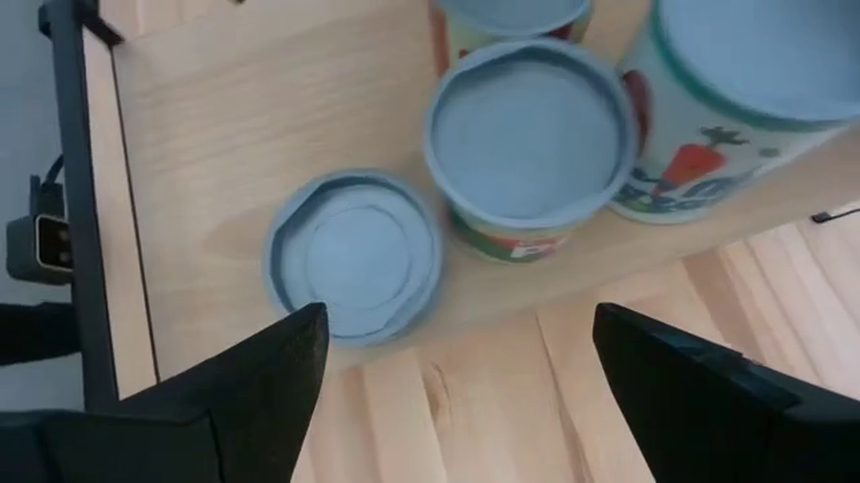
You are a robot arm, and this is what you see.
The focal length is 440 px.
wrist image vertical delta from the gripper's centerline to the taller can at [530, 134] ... 1.6 inches up
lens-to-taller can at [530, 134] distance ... 5.4 inches
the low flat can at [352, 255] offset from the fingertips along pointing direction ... 2.1 inches
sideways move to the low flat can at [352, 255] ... 1.5 inches left
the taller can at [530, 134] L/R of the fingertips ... Right
